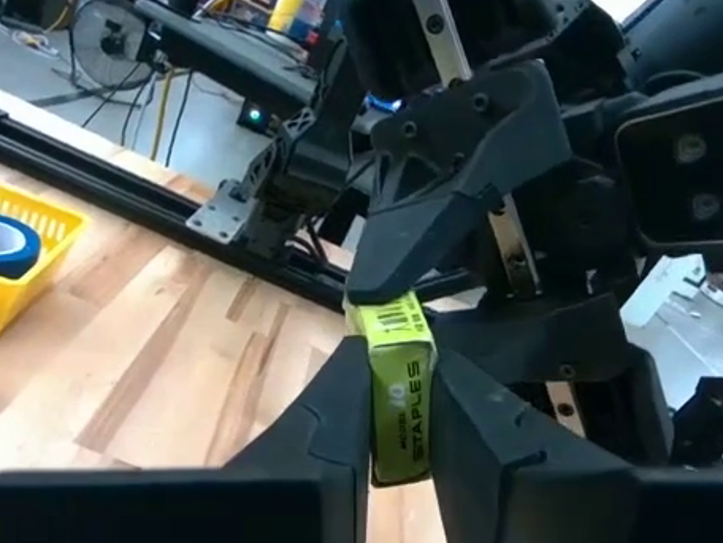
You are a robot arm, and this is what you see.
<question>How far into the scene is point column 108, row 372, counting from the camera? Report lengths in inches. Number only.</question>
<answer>17.8</answer>
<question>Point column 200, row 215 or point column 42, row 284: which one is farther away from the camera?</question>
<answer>point column 200, row 215</answer>
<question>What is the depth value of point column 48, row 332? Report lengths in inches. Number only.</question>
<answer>18.1</answer>
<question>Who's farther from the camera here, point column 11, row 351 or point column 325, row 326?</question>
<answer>point column 325, row 326</answer>
